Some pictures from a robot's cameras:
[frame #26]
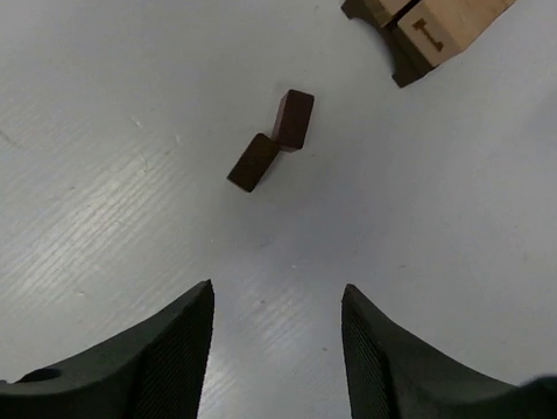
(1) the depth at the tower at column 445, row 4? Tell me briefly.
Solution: About 20.4 cm from the camera.
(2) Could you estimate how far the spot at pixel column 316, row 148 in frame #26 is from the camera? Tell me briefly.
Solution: Maybe 27.4 cm.
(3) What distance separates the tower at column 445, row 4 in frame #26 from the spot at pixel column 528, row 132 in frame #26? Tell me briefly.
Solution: roughly 13.2 cm
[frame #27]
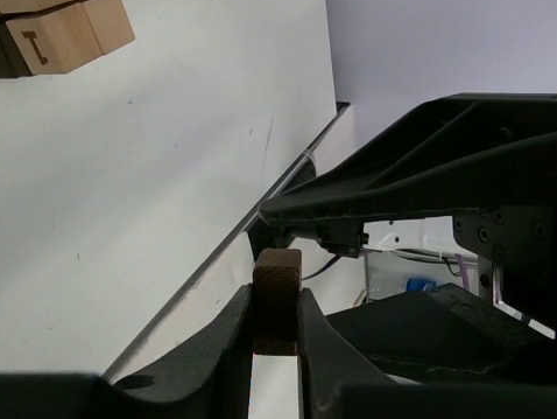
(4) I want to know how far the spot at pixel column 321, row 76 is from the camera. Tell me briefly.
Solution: Looks like 73.2 cm.
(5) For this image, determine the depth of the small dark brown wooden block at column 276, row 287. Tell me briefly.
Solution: I'd estimate 14.1 cm.
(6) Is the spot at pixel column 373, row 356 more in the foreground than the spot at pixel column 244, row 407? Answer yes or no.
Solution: no
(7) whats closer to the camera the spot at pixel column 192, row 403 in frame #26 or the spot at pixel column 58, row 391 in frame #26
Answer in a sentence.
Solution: The spot at pixel column 58, row 391 in frame #26 is in front.
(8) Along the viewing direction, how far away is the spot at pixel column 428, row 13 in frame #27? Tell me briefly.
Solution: It's 70.0 cm away.
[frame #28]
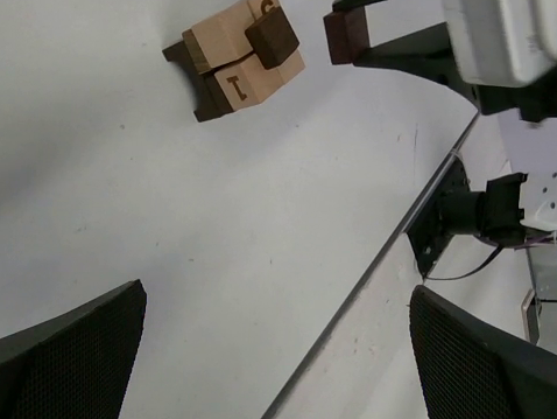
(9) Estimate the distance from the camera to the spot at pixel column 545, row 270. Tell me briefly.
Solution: It's 102.2 cm away.
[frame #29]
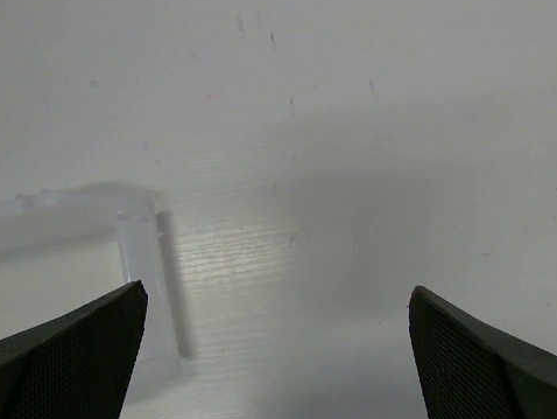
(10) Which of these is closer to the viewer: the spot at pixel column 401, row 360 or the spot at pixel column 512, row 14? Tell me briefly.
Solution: Looks like the spot at pixel column 401, row 360.
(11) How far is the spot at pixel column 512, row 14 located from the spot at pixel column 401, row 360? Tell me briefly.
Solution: Approximately 29.1 cm.
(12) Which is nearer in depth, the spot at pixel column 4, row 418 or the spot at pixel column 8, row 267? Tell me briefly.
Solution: Going with the spot at pixel column 4, row 418.
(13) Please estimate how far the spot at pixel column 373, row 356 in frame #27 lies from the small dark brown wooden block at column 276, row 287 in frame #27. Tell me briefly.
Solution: Somewhere around 3.9 cm.
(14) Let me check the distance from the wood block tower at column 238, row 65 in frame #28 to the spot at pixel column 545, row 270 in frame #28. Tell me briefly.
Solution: Roughly 98.8 cm in a straight line.
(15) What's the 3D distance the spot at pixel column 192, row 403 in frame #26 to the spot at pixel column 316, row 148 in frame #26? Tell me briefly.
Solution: Best guess: 18.4 cm.
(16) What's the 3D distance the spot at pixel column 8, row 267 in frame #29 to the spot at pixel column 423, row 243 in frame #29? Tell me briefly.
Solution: The distance is about 30.2 cm.
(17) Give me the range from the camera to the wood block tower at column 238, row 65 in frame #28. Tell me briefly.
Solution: 31.1 cm, roughly.
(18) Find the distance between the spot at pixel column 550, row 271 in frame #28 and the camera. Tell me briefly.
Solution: Its depth is about 101.8 cm.
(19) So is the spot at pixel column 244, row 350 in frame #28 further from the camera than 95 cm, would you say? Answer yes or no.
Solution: no
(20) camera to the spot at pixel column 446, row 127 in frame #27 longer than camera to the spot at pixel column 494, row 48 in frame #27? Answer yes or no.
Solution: no
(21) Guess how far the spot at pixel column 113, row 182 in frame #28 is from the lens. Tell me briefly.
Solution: I'd estimate 32.1 cm.
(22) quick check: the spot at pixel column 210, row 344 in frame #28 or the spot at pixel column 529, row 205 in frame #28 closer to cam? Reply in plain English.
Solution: The spot at pixel column 210, row 344 in frame #28, by the look of it.
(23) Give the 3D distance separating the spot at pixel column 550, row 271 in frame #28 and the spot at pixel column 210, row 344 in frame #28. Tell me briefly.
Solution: roughly 93.9 cm
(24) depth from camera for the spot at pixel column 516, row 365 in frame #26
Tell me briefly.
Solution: Roughly 30.3 cm.
